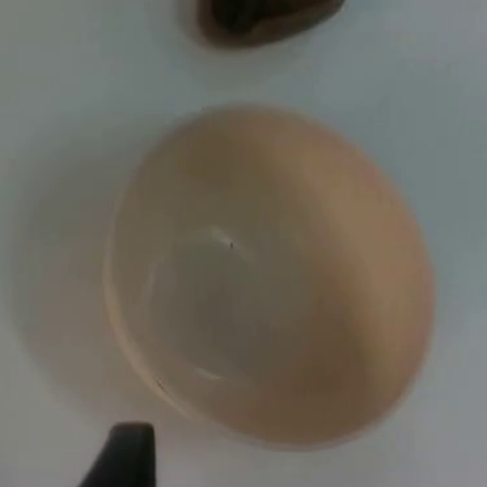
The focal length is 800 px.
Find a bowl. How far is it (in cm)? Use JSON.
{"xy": [270, 274], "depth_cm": 39.0}
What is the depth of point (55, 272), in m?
0.359
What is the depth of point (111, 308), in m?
0.354
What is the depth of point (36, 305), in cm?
35.0
